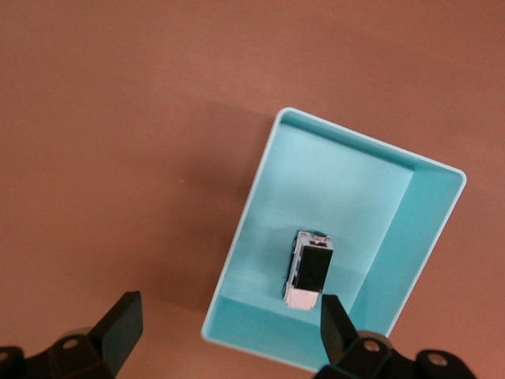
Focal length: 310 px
end effector proximity winner the bin near 402,238 vs the jeep near 309,271:
The jeep
